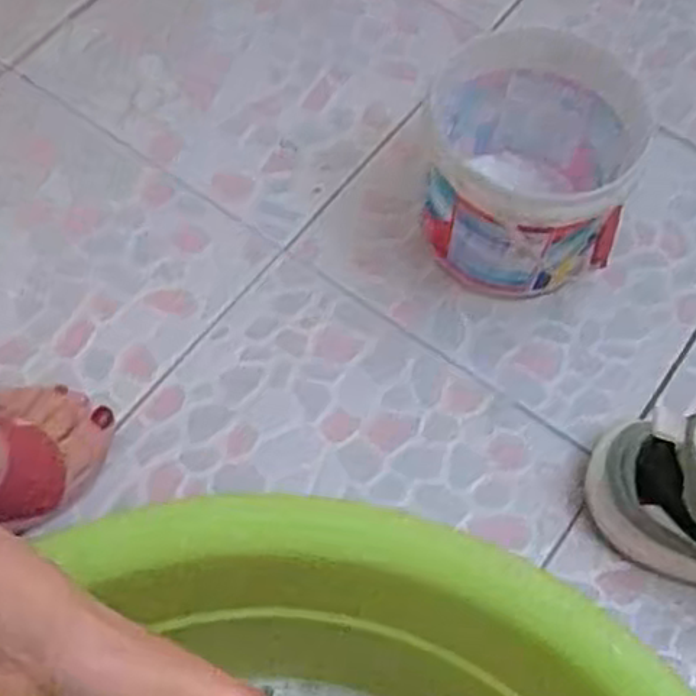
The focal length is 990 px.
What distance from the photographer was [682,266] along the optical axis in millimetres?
778

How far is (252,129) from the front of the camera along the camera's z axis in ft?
2.678

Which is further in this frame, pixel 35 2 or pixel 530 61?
pixel 35 2

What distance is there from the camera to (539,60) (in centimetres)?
70.8

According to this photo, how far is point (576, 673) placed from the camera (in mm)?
464

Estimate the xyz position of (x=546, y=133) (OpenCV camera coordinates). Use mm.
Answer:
(151, -163, 759)

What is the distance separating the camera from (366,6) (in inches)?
34.34

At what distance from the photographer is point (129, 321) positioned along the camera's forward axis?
731 mm

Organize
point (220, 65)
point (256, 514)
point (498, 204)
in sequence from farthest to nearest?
1. point (220, 65)
2. point (498, 204)
3. point (256, 514)

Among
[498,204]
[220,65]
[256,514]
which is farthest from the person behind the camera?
[220,65]

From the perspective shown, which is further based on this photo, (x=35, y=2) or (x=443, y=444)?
(x=35, y=2)

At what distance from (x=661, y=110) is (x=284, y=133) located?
32.0cm

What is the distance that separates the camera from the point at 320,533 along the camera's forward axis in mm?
479

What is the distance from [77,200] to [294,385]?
0.228 meters

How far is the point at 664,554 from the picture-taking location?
64.1cm

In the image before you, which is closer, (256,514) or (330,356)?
(256,514)

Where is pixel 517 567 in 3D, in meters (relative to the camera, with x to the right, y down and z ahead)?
(0.081, 0.105, 0.470)

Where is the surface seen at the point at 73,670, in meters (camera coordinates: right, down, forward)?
(-0.110, 0.129, 0.392)

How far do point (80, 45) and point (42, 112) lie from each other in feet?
0.236

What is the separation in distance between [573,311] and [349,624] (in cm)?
34.3

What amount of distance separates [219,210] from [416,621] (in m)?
0.397

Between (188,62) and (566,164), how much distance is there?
0.320m

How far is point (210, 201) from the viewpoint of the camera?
778mm
